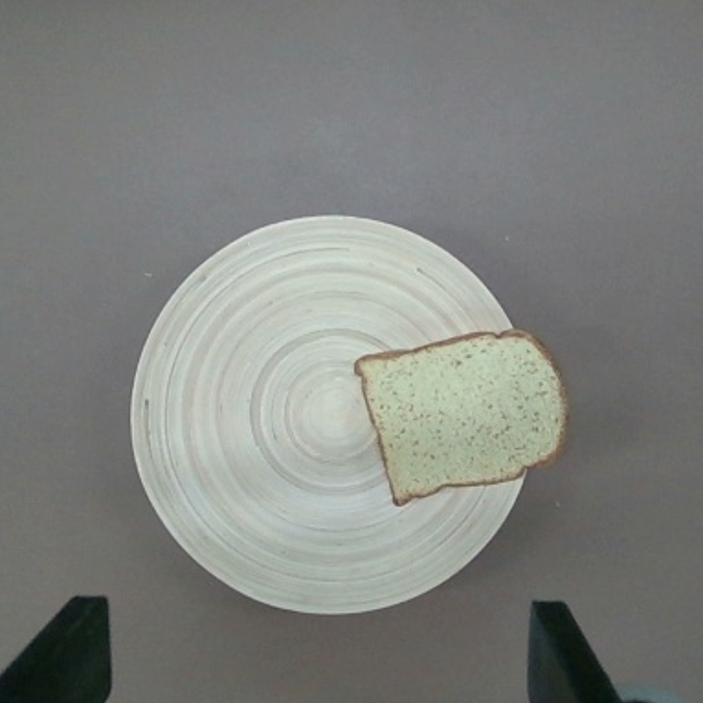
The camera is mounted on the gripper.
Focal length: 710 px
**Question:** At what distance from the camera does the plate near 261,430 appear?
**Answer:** Looks like 55.2 cm.

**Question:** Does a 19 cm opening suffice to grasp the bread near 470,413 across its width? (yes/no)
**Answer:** Yes.

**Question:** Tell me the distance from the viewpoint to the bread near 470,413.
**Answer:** Its depth is about 51.3 cm.

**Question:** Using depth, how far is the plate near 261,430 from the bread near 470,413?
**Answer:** My estimate is 16.2 cm.

